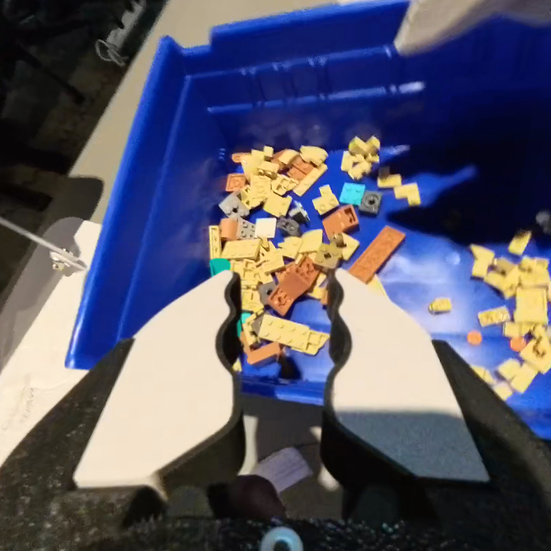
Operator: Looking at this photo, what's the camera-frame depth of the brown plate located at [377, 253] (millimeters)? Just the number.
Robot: 248
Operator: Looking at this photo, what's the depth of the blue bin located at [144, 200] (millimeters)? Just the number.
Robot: 224
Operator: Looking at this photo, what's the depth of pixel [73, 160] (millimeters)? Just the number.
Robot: 1635
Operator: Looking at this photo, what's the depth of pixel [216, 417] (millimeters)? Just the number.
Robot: 70
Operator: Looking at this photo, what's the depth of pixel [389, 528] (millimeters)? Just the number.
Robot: 48
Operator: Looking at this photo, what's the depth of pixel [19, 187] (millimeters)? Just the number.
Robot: 1576
